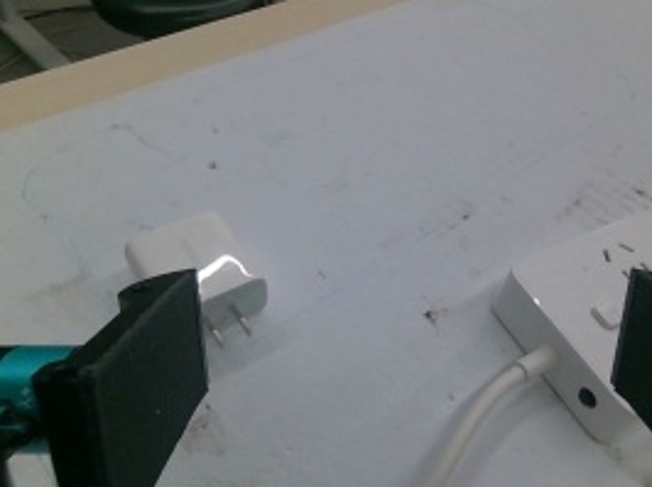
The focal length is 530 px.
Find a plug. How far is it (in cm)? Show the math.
Pixel: (194, 243)
Edge pixels: (158, 230), (258, 312)
Span in pixels = sqrt((258 - 158)^2 + (312 - 230)^2) = 129 px
True span: about 5.9 cm
Distance from the camera = focal length * true span / span in pixels = 530 * 5.9 / 129 = 24.2 cm
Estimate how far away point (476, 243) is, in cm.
29.6
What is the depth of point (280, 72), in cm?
37.8
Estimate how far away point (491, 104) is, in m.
0.386
